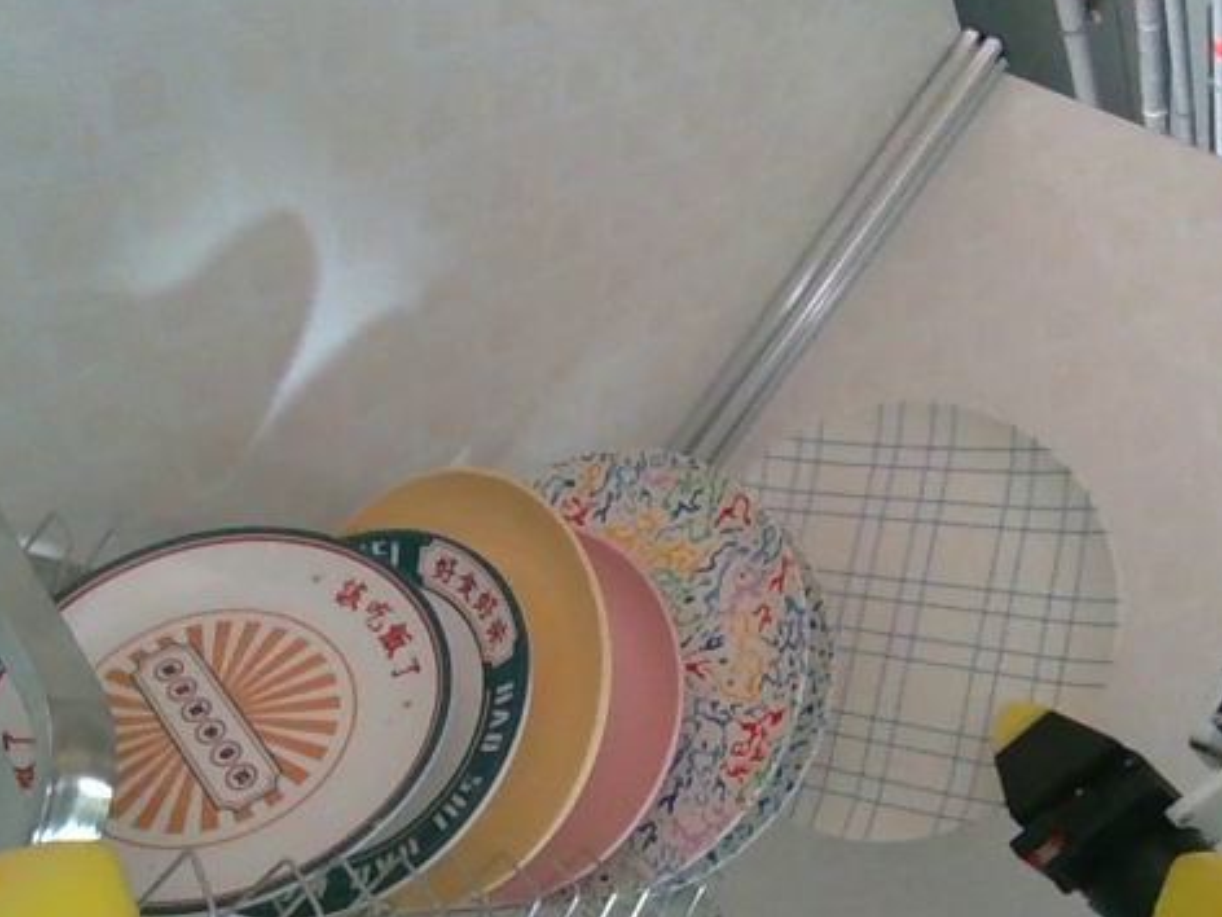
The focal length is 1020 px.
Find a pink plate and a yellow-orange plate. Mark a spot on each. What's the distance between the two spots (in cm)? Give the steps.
Pink plate: pixel (645, 705), depth ≈ 47.9 cm
Yellow-orange plate: pixel (485, 511), depth ≈ 45.8 cm
Gap across the image ≈ 11.6 cm
Depth gap = 47.9 - 45.8 = 2.1 cm
Distance = √(gap across the image² + depth gap²) = √(11.6² + 2.1²) = 11.8 cm
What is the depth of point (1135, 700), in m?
0.66
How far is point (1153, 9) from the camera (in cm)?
261.0
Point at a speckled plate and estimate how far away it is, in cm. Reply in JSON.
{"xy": [721, 563], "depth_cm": 53.3}
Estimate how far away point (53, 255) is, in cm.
42.7
